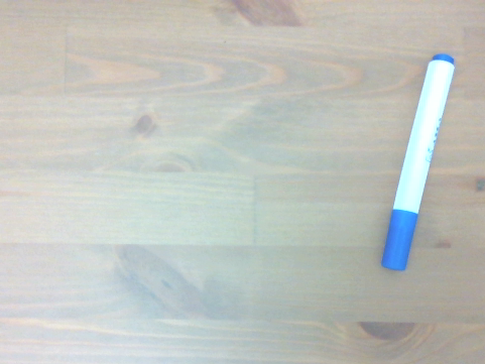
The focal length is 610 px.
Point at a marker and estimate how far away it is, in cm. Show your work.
Position in the image: (416, 162)
Endpoints: (391, 269), (443, 55)
Size in the image = √((443 - 391)² + (269 - 55)²) = 220 px
Physical size ≈ 13.4 cm
Depth = focal length × physical size / size in the image = 610 × 13.4 / 220 = 37.2 cm
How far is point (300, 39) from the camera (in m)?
0.382
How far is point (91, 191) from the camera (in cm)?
37.2
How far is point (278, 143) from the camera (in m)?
0.377
